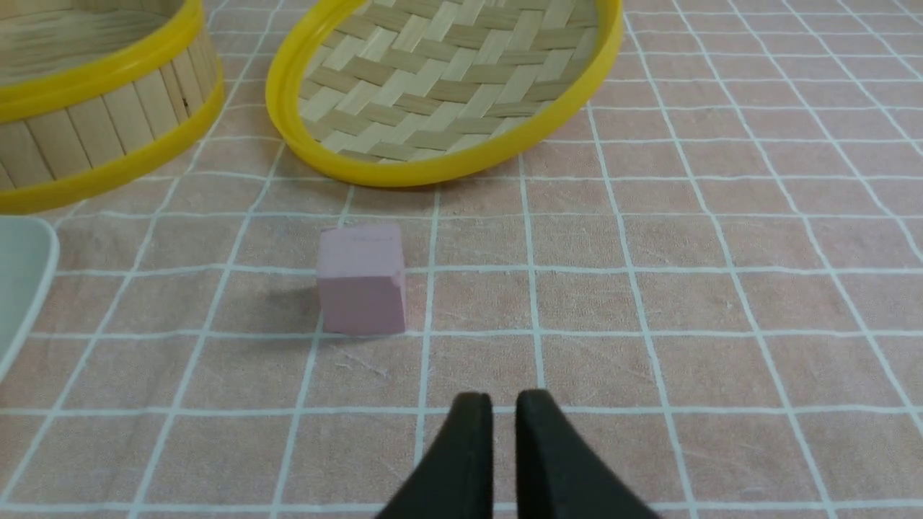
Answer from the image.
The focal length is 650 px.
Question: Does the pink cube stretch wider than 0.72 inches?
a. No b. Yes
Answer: b. Yes

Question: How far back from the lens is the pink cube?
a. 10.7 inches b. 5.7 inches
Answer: a. 10.7 inches

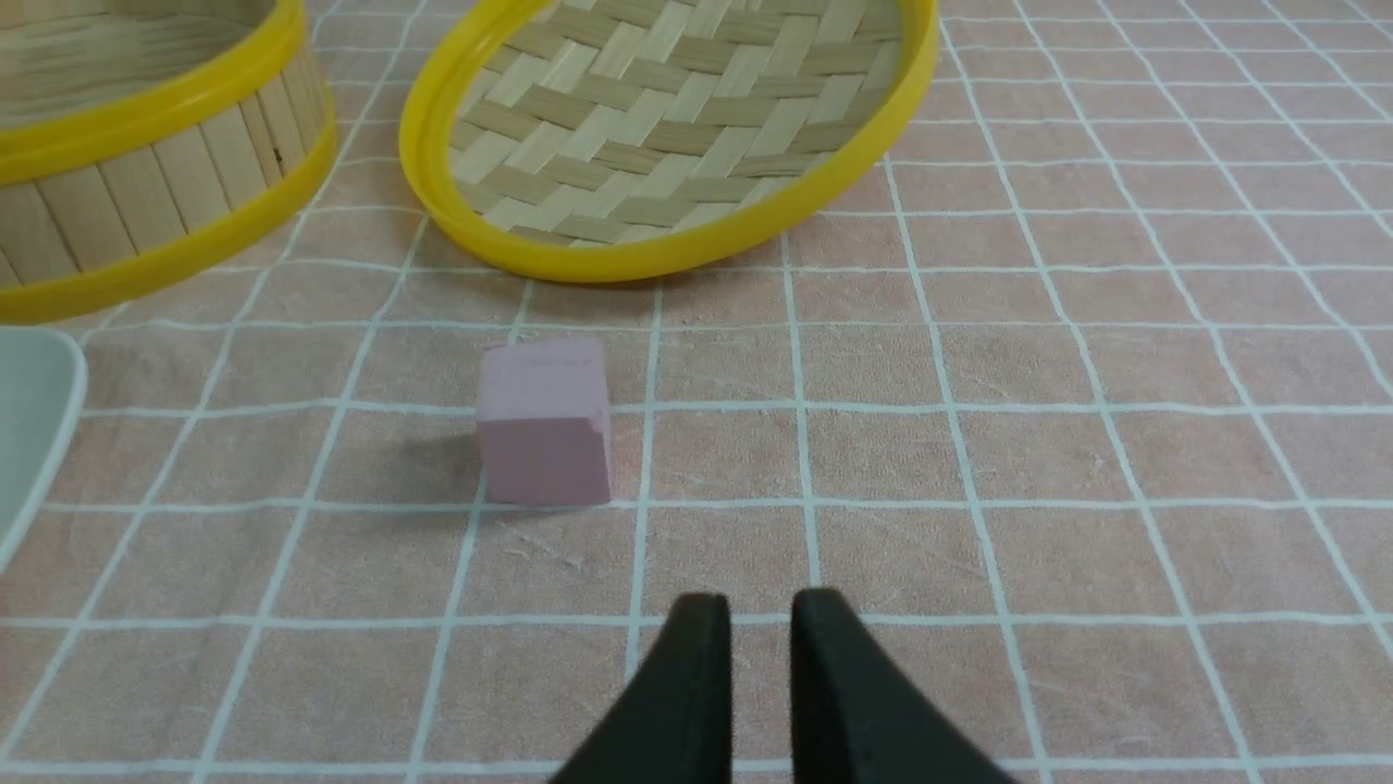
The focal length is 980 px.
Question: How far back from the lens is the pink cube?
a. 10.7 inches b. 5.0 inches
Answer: a. 10.7 inches

